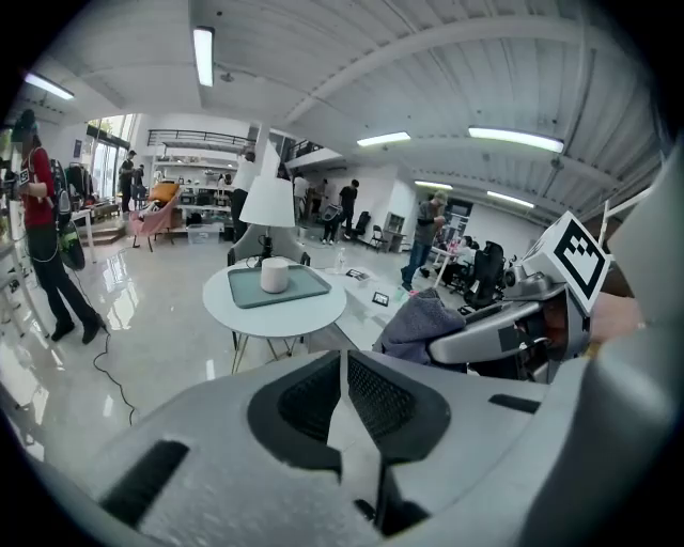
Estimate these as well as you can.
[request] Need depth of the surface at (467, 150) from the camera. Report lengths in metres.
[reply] 2.17
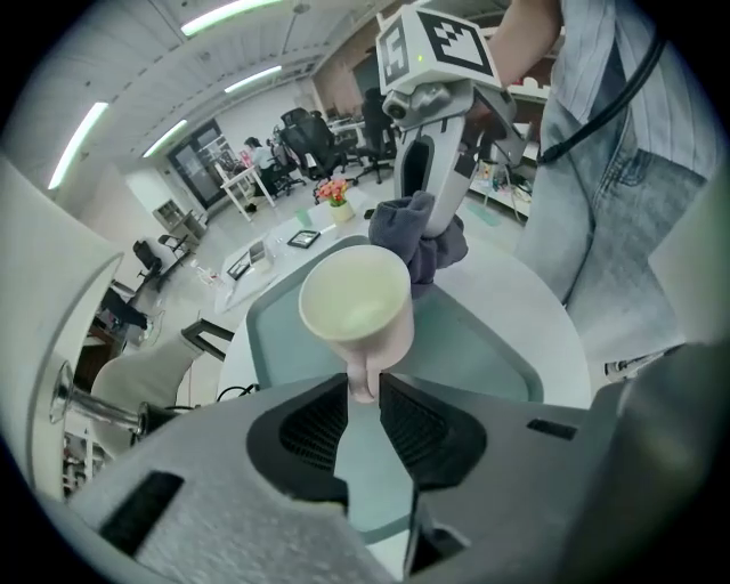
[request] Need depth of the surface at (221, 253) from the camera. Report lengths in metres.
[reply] 2.07
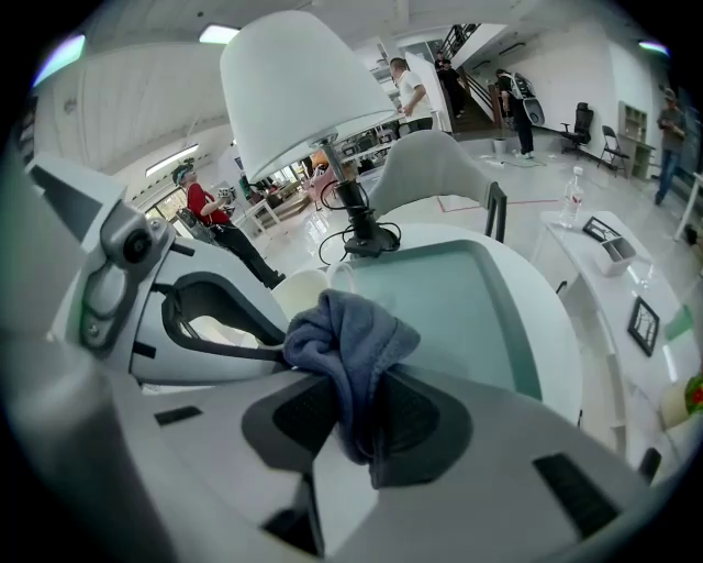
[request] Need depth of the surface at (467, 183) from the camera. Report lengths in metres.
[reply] 0.46
